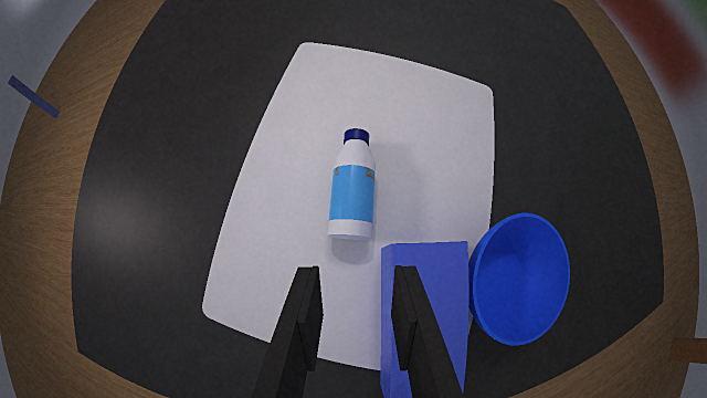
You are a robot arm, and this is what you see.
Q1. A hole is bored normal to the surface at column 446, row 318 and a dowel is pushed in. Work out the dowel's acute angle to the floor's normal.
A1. 0°

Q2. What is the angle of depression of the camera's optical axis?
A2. 75°

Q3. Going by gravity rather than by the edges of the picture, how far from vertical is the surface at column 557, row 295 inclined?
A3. 10°

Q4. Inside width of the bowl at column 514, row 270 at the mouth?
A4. 5.4 inches

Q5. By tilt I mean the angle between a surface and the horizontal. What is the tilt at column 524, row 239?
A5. 60°

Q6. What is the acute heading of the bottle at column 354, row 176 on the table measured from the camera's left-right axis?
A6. 86°

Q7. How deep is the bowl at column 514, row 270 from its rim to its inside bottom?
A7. 2.5 inches

